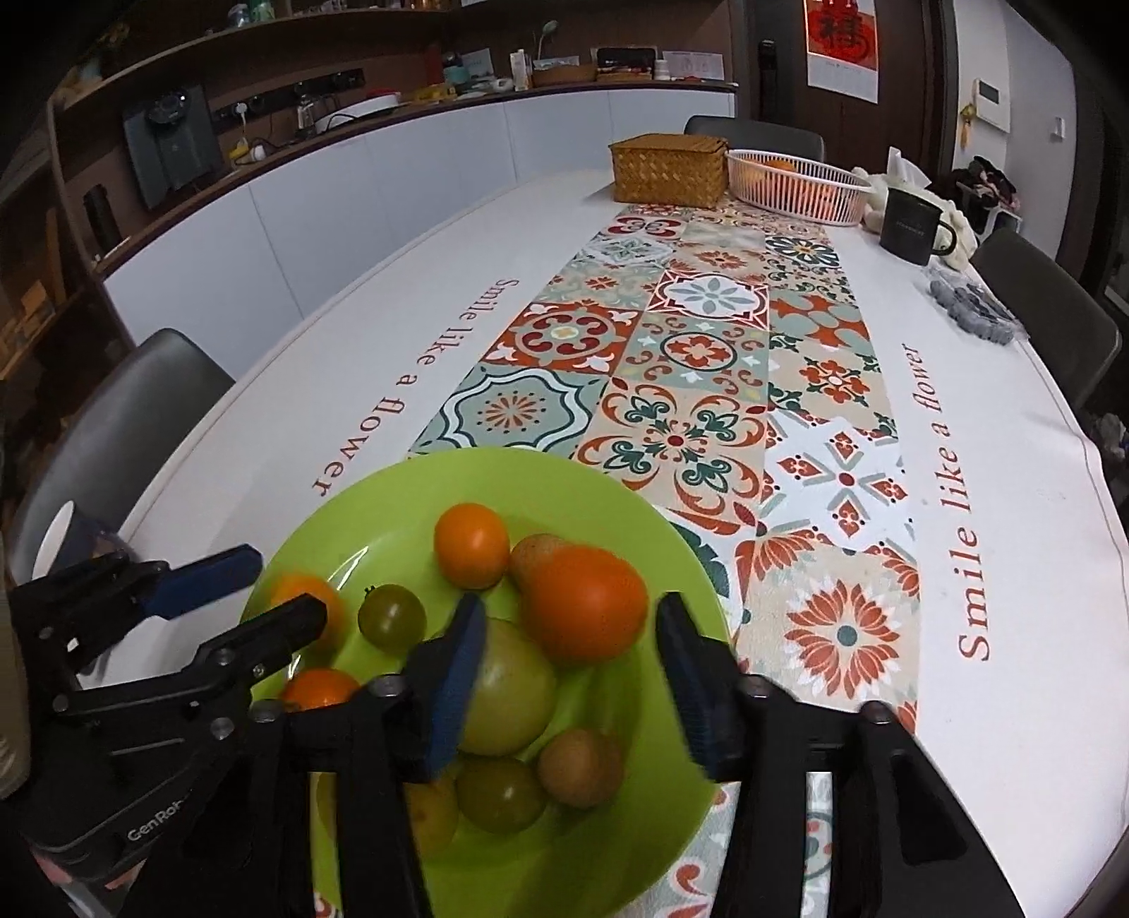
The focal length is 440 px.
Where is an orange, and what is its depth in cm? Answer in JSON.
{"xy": [472, 540], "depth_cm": 16.6}
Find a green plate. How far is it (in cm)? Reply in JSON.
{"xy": [621, 702], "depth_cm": 14.1}
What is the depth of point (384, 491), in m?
0.203
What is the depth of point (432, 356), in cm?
31.5
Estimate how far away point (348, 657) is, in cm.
16.4
